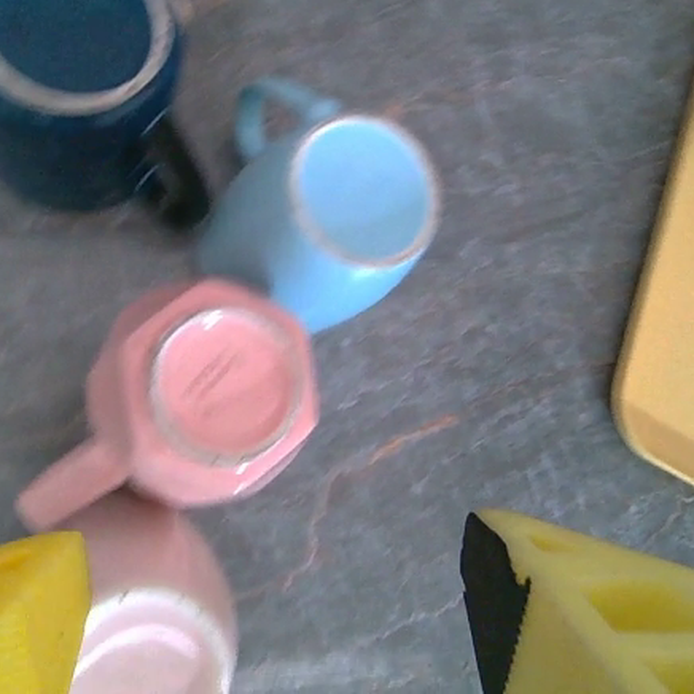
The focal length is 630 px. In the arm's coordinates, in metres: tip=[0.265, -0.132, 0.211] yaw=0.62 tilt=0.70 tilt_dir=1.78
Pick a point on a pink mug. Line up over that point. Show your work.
Pink mug: at (201, 384)
Going straight down, the gripper lands at: (173, 488)
Error right in the image ≈ 0.007 m
Error up in the image ≈ 0.030 m
Image right, in the arm's axes = (cos(yaw), sin(yaw)) = (cos(0.62), sin(0.62)) = (0.814, 0.581)
Image up, in the arm's axes = (-sin(yaw), cos(yaw)) = (-0.581, 0.814)
Move = error right * image right + error up * image up = 0.007 * (0.814, 0.581) + 0.030 * (-0.581, 0.814) = (-0.012, 0.028) m
Target = tip + move = (0.265, -0.132) + (-0.012, 0.028) = (0.253, -0.104) m
Length of the move = sqrt((-0.012)^2 + 0.028^2) = 0.030 m
Lined up to begin with (within 0.02 m)? 0.030 >= 0.02, so no
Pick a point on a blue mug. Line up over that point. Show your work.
Blue mug: at (325, 220)
Going straight down, the gripper lands at: (173, 488)
Error right in the image ≈ 0.049 m
Error up in the image ≈ 0.086 m
Image right, in the arm's axes = (cos(yaw), sin(yaw)) = (cos(0.62), sin(0.62)) = (0.814, 0.581)
Image up, in the arm's axes = (-sin(yaw), cos(yaw)) = (-0.581, 0.814)
Move = error right * image right + error up * image up = 0.049 * (0.814, 0.581) + 0.086 * (-0.581, 0.814) = (-0.010, 0.098) m
Target = tip + move = (0.265, -0.132) + (-0.010, 0.098) = (0.255, -0.034) m
Length of the move = sqrt((-0.010)^2 + 0.098^2) = 0.099 m
Lined up to begin with (within 0.02 m)? 0.099 >= 0.02, so no
